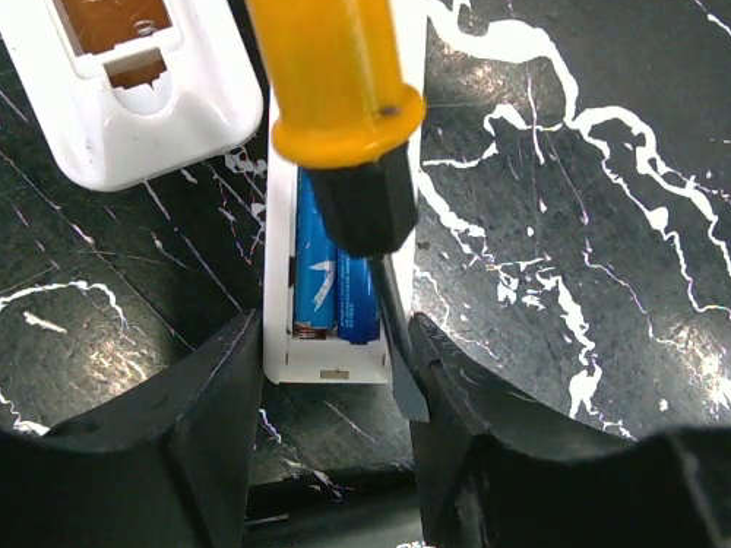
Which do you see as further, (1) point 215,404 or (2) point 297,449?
(2) point 297,449

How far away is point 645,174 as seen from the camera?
6.84 inches

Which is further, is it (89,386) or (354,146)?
(89,386)

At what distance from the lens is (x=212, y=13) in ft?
0.396

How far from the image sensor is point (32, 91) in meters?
0.117

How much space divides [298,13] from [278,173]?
0.253ft

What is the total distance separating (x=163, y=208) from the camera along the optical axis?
14.3 cm

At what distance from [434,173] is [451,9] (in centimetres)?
4.5

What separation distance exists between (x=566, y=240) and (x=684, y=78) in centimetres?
6.2

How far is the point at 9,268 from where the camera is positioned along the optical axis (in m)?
0.136

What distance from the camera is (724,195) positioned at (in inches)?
7.14

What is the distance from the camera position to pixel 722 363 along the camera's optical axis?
0.190 metres

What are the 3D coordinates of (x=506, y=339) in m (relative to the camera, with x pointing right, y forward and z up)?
(0.041, 0.170, -0.019)

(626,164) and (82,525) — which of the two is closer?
(82,525)

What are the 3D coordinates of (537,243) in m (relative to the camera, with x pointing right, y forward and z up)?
(0.050, 0.168, 0.009)

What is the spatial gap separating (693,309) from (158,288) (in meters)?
0.162

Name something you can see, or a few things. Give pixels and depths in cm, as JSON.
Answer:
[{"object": "remote", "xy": [312, 366], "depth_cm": 13.9}, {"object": "screwdriver", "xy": [316, 15], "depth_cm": 5.6}]

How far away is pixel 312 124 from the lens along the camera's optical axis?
0.214ft
